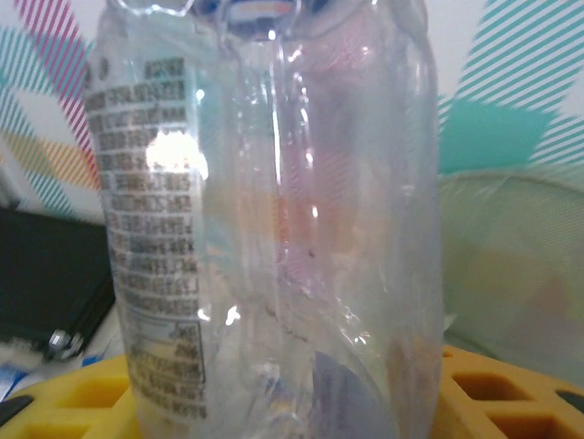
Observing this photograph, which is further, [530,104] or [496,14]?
[530,104]

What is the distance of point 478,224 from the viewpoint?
389 millimetres

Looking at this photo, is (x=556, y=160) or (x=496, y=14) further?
(x=556, y=160)

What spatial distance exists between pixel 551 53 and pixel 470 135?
0.09 meters

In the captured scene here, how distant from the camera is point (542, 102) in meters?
0.32

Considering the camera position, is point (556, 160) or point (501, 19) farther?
point (556, 160)

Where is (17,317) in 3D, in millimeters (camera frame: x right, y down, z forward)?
(-361, 129, 467)

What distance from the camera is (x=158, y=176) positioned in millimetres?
38

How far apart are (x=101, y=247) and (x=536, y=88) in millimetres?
581

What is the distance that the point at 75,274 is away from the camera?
516 millimetres

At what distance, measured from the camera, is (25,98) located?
54.4 cm

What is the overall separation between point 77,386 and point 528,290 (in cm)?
49.2

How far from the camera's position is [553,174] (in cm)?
35.2

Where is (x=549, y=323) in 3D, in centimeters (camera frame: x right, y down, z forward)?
(30.7, 12.4, 43.3)

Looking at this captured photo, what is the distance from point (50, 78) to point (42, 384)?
0.57m

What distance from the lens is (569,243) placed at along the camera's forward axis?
1.228 ft

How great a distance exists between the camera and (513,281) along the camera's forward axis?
438 mm

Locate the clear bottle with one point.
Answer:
(273, 229)
